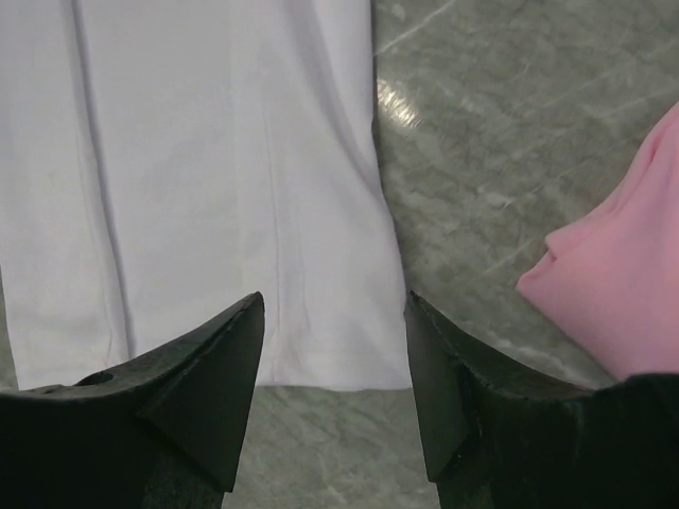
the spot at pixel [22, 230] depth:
28 cm
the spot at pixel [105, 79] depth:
26 cm
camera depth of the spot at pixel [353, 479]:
24 cm
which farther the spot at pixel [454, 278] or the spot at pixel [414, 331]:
The spot at pixel [454, 278]
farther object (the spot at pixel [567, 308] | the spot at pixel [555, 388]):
The spot at pixel [567, 308]
